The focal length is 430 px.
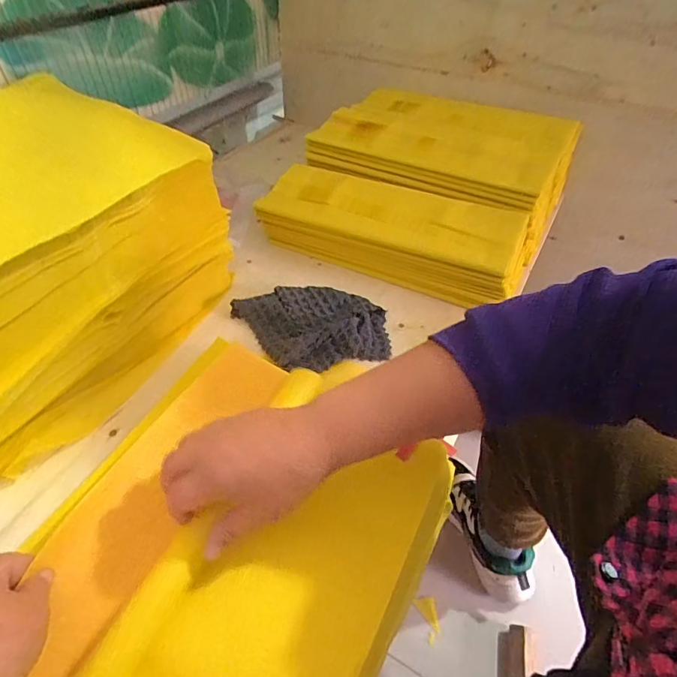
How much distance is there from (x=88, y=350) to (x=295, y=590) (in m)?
0.31

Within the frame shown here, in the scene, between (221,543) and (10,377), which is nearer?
(221,543)

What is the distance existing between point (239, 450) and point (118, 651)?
0.16 metres

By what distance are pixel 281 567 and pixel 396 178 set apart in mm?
535

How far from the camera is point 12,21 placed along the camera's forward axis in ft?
1.70

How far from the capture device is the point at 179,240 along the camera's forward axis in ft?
1.58

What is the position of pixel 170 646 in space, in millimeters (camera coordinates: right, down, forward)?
(-115, 210, 296)

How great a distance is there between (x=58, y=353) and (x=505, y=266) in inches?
19.39

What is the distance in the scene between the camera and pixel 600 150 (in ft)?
2.48

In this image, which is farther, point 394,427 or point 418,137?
point 418,137

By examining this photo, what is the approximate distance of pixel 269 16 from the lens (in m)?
0.90

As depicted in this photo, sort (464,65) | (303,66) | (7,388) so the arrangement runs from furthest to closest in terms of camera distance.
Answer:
(303,66) > (464,65) > (7,388)

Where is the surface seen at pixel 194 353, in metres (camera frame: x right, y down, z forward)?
(-0.170, 0.017, 0.514)

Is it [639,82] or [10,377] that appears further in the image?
[639,82]

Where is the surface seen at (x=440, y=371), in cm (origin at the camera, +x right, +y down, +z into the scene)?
(6.8, 2.2, 29.2)

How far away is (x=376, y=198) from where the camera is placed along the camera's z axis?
631 mm

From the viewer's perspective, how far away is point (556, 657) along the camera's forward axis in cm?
64.4

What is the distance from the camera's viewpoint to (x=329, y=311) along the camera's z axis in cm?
55.7

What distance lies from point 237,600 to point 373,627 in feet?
0.33

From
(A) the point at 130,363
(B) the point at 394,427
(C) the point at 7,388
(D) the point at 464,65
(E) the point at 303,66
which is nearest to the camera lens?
(B) the point at 394,427

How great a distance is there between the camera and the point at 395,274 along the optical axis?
23.87 inches

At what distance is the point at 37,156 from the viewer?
0.41m

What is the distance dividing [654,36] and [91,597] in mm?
1004
